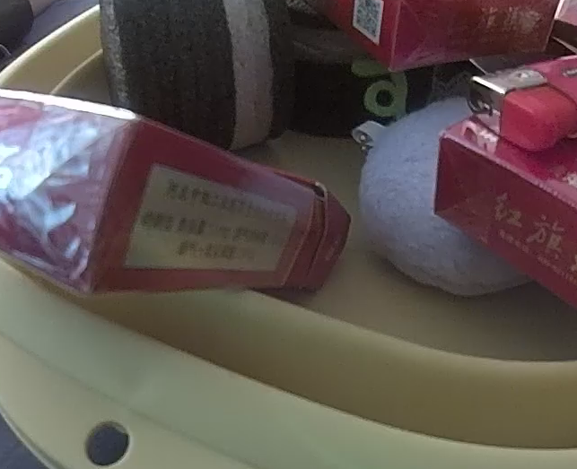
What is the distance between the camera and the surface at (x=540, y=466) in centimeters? Somewhere near 6.1 centimetres.
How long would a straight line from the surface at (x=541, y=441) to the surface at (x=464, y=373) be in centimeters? The distance is about 1.9 centimetres.
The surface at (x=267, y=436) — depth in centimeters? Depth: 6.7 centimetres.
